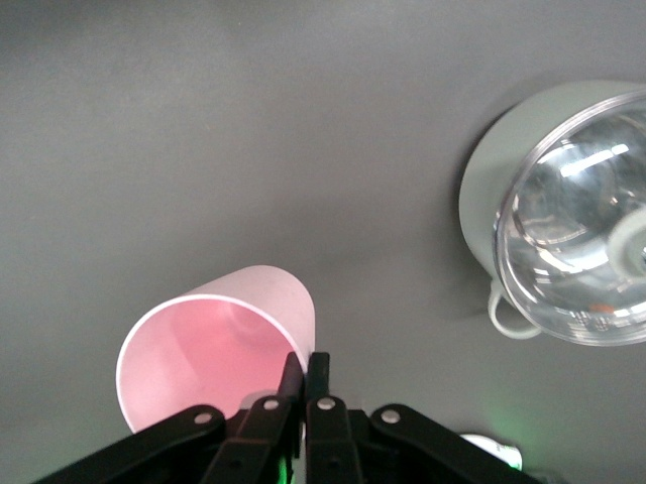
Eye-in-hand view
* **the point at (410, 140) distance to camera (centimeters):** 46.2
* **dist the point at (310, 416) to the point at (608, 19) (centimeters):** 50.9
* **the point at (608, 19) camera depth (centimeters):** 40.7
